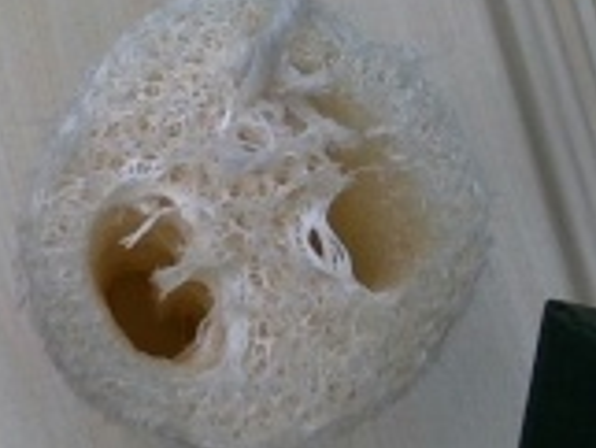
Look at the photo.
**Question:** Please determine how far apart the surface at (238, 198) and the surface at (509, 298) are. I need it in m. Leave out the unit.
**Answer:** 0.102

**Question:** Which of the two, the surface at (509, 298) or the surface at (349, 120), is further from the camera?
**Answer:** surface at (509, 298)

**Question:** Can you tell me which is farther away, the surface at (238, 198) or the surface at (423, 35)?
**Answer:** surface at (423, 35)

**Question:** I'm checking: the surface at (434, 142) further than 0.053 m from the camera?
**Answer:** Yes.

